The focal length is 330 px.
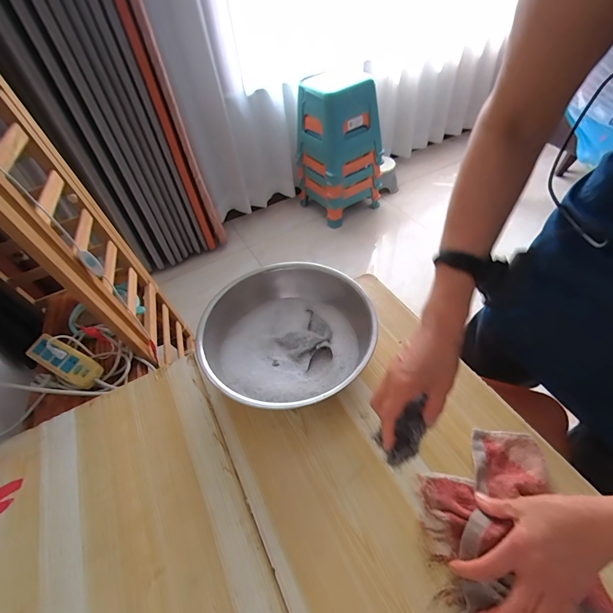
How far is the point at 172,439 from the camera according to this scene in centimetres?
51.4

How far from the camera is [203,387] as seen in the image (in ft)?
1.855

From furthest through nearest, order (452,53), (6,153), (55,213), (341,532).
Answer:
(452,53) > (55,213) > (6,153) > (341,532)

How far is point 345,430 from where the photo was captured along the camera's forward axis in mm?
501

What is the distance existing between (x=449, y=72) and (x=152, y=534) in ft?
7.274

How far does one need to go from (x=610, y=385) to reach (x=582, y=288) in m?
0.157

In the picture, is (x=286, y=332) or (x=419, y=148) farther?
(x=419, y=148)

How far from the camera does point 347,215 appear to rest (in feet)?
5.533

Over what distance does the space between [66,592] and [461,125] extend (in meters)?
2.419

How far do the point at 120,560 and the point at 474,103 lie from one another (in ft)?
7.890

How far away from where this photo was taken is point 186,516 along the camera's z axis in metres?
0.443

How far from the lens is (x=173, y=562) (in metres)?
0.412

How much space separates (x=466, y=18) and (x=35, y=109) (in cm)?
191.4

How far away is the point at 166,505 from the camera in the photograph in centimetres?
45.4

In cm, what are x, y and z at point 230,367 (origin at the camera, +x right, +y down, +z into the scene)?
(-12.5, 10.1, 55.2)

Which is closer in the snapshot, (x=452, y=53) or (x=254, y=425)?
(x=254, y=425)

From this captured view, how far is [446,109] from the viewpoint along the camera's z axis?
188.8cm

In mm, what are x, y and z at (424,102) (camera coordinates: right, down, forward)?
(629, -1083, 1766)

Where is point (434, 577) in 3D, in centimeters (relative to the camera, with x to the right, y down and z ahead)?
(14.7, 31.2, 38.3)

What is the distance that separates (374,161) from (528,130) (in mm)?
1337

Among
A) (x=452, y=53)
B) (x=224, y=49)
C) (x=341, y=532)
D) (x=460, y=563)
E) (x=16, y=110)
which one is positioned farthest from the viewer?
(x=452, y=53)

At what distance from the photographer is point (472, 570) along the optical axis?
0.356 metres
